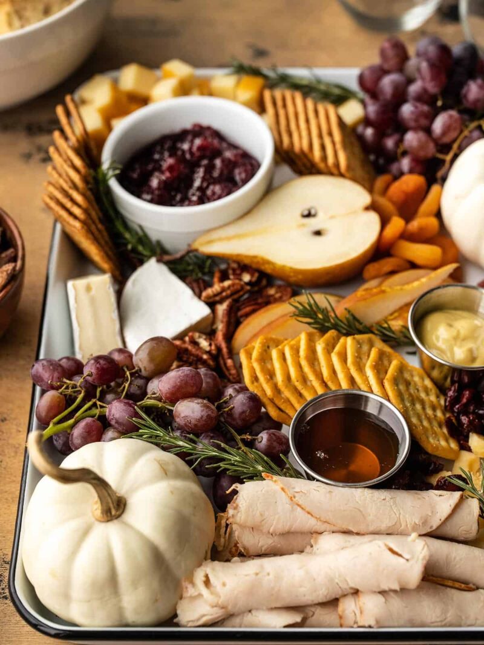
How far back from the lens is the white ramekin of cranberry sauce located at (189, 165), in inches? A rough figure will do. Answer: Approximately 24 inches.
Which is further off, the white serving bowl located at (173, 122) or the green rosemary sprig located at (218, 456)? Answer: Farther: the white serving bowl
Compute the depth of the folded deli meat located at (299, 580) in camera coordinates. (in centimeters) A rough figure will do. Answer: Depth: 46 centimeters.
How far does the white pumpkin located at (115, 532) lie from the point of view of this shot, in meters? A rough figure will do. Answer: I'd say 0.46 meters.
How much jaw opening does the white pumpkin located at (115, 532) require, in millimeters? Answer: Probably around 86 millimeters.
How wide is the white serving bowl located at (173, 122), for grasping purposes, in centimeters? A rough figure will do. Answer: Maybe 9 centimeters.
